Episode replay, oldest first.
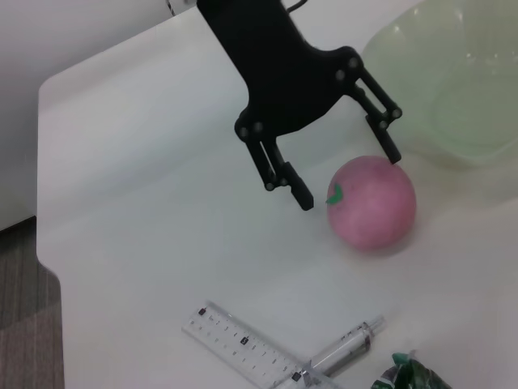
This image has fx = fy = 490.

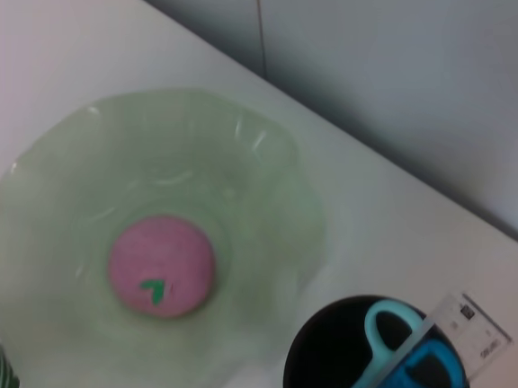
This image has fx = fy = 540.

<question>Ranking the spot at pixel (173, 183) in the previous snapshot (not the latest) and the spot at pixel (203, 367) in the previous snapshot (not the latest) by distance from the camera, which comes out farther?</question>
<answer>the spot at pixel (173, 183) in the previous snapshot (not the latest)</answer>
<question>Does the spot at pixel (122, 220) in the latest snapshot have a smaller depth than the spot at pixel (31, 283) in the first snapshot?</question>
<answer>yep</answer>
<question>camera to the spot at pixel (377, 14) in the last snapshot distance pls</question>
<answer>around 34.9 cm</answer>
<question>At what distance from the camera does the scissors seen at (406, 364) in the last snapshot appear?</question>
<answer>around 24.1 cm</answer>
